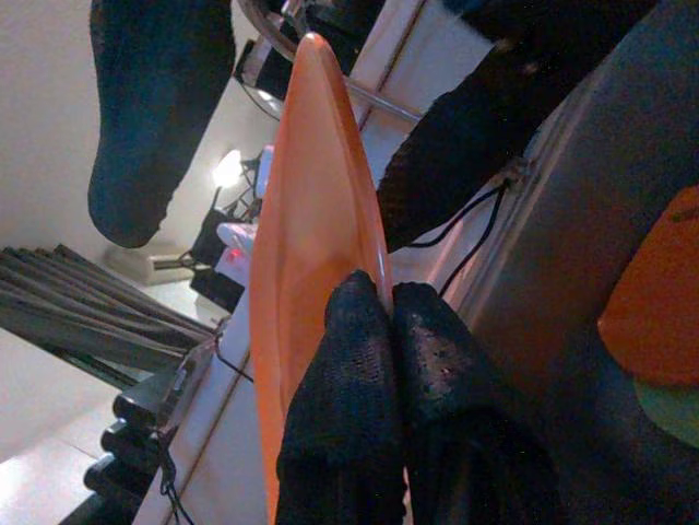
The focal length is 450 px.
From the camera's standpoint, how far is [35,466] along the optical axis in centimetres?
93.6

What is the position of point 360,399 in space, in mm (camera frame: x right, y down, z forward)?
(1, 19, 61)

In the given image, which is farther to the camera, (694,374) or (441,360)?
(694,374)

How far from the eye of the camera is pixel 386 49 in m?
0.515

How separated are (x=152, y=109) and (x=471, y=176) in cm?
8.5

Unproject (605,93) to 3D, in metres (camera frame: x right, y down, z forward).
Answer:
(0.258, -0.174, 0.436)

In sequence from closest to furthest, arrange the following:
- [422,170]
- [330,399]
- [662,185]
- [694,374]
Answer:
[330,399], [422,170], [694,374], [662,185]

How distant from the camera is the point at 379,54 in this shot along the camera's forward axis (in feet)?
1.686

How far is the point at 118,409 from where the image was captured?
2.068ft

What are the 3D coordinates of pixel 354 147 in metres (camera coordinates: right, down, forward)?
(0.001, -0.031, 0.116)

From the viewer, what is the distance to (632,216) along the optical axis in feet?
1.447

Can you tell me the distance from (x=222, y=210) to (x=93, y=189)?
507mm

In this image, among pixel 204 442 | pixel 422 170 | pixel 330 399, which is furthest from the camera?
pixel 204 442

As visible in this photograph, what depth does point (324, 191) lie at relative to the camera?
139 mm

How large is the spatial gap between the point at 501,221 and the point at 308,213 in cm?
39.2

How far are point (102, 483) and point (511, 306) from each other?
24.97 inches

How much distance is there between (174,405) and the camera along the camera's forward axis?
531mm

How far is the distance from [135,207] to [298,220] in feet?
0.252

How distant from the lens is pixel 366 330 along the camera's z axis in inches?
2.83

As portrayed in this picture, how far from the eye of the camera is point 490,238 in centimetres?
51.2

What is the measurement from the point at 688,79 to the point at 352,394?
0.520 meters

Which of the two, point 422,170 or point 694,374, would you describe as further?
point 694,374

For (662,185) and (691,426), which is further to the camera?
(662,185)
